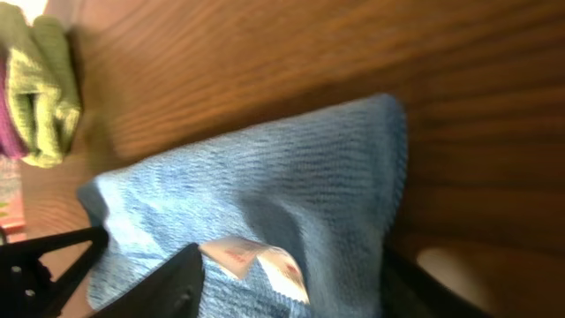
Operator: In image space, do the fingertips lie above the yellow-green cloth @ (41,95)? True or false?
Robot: false
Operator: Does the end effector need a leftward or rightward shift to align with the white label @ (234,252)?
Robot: left
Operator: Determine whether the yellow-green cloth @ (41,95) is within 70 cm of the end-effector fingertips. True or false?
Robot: true
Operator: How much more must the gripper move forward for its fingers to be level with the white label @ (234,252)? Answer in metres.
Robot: 0.011 m
